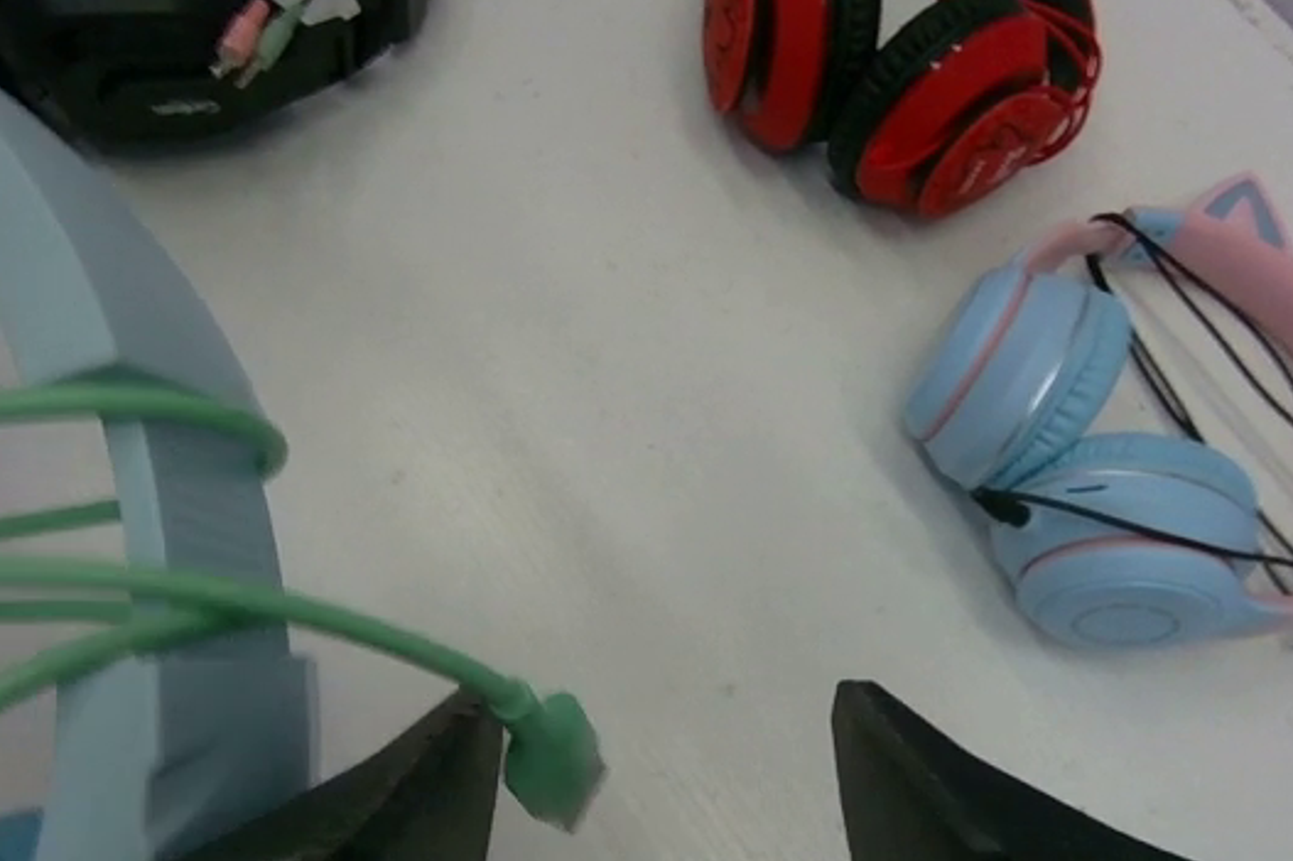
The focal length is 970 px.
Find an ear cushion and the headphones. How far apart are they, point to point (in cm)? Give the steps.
Ear cushion: pixel (945, 23), depth ≈ 33.9 cm
Headphones: pixel (977, 89), depth ≈ 34.1 cm
Gap across the image ≈ 2.6 cm
Depth gap = 34.1 − 33.9 = 0.2 cm
Distance = √(gap across the image² + depth gap²) = √(2.6² + 0.2²) = 2.6 cm
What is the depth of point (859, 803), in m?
0.13
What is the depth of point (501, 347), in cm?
37.3
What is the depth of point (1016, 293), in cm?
31.8
